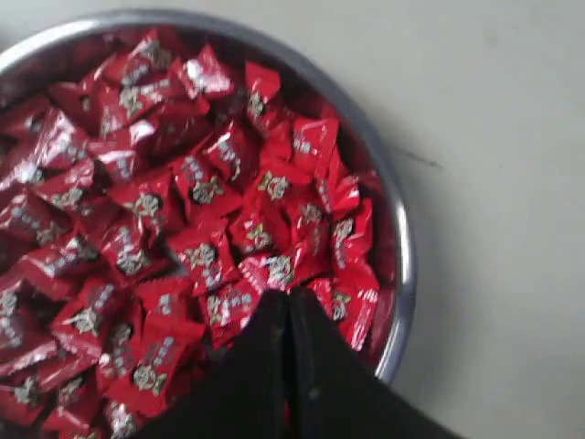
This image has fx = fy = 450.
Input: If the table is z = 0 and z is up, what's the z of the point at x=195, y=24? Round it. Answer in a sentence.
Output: Its height is 4 centimetres.
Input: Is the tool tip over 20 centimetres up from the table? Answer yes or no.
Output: No.
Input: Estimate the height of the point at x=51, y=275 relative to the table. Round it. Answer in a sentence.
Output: Its height is 2 centimetres.
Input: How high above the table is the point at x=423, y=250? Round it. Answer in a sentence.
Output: Its height is 0 centimetres.
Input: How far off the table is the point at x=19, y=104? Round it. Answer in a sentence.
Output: Its height is 2 centimetres.
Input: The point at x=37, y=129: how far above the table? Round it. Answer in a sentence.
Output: It's 2 centimetres up.
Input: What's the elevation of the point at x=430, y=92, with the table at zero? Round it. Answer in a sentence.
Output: It's 0 centimetres up.
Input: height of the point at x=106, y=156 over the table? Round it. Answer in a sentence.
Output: It's 2 centimetres up.
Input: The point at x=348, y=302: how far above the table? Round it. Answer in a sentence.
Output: It's 2 centimetres up.
